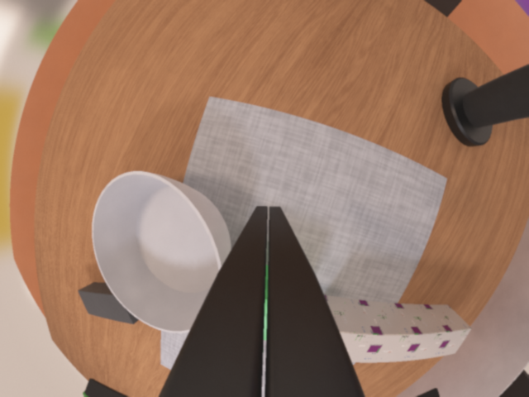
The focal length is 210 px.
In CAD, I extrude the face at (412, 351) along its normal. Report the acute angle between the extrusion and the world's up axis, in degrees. 0°
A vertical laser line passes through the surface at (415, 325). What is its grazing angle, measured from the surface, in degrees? 0°
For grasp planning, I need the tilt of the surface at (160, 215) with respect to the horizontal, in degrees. 0°
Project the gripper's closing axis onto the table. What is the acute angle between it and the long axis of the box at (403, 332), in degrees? 10°
